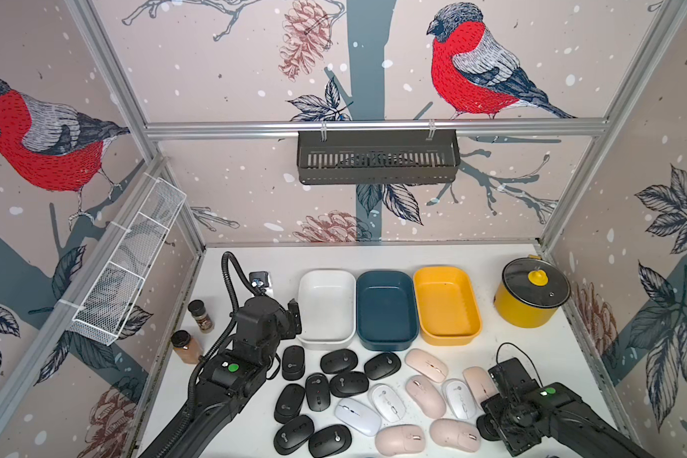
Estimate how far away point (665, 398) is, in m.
0.777
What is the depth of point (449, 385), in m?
0.889
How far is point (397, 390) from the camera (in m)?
0.907
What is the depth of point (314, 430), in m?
0.824
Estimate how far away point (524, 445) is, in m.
0.735
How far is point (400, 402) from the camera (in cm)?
86.9
